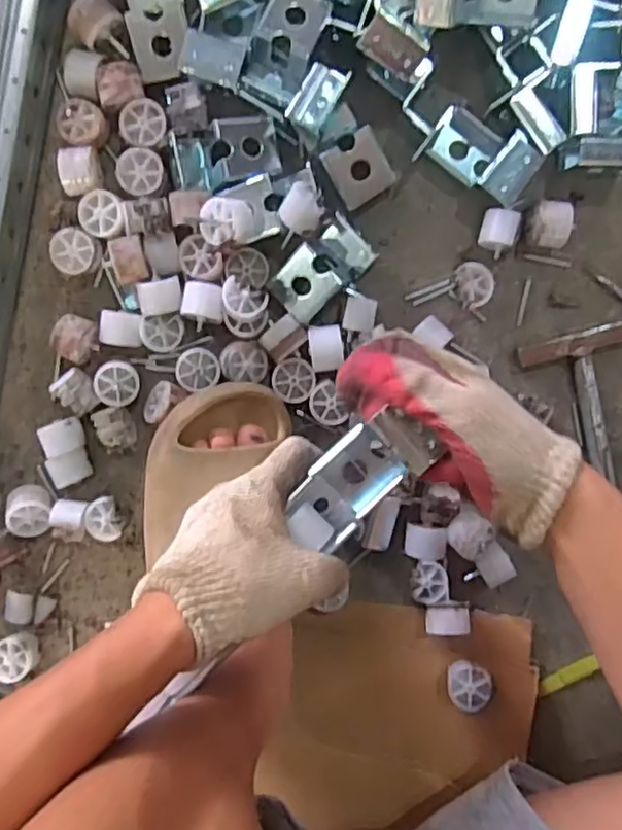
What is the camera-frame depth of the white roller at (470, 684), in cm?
55.1
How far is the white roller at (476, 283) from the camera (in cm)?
54.3
